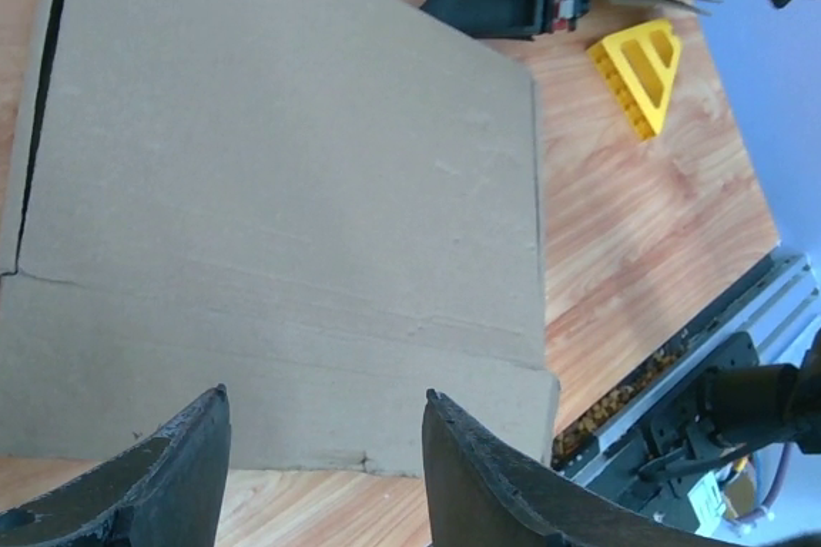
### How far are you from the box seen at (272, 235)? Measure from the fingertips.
approximately 118 millimeters

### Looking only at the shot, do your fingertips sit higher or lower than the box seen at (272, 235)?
lower

